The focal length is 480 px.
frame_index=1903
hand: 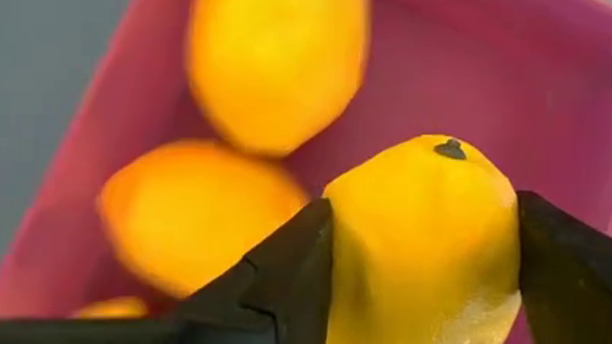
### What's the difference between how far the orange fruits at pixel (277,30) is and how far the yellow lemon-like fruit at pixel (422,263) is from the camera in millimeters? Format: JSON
{"result_mm": 68}

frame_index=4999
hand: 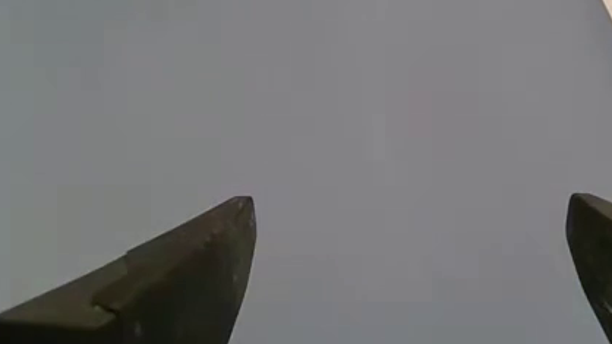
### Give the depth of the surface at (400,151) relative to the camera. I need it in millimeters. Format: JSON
{"result_mm": 223}

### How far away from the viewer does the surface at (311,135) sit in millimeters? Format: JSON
{"result_mm": 231}

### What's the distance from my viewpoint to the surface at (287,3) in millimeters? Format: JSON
{"result_mm": 259}

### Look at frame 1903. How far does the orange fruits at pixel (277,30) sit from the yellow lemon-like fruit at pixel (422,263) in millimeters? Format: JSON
{"result_mm": 98}

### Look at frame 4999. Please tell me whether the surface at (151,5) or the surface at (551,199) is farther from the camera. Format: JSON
{"result": "surface at (151,5)"}

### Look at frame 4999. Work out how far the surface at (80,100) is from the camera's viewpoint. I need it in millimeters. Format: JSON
{"result_mm": 250}

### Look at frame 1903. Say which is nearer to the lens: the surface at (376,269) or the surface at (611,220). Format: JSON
{"result": "surface at (376,269)"}

